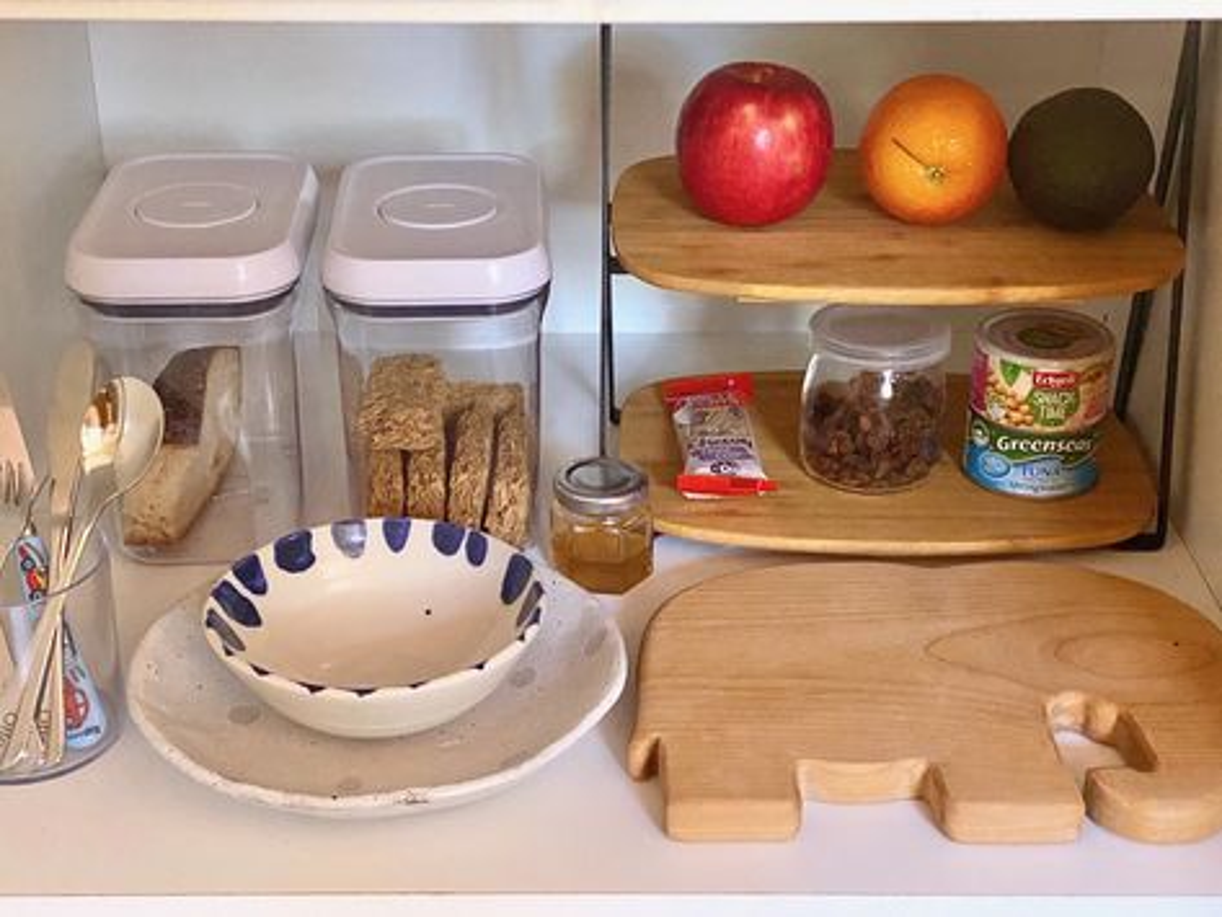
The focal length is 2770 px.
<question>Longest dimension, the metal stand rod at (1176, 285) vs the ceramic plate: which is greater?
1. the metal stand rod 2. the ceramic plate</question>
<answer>1. the metal stand rod</answer>
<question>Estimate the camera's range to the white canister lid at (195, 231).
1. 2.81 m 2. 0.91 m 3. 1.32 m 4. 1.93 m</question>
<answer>3. 1.32 m</answer>
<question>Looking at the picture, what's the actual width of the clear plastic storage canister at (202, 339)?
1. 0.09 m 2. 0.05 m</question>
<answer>1. 0.09 m</answer>
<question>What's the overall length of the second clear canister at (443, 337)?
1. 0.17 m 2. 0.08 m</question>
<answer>1. 0.17 m</answer>
